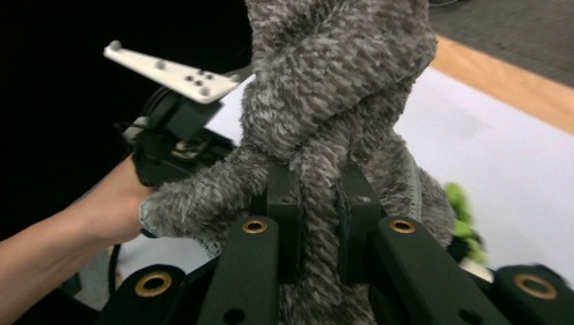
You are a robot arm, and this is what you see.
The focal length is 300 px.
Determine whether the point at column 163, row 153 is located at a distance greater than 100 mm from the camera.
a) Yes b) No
a
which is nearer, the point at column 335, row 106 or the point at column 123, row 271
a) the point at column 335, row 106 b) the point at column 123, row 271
a
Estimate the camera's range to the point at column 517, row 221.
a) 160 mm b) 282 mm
b
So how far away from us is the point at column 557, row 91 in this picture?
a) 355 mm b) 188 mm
a
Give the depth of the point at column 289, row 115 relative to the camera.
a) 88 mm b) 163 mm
a
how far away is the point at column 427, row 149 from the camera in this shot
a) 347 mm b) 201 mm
a
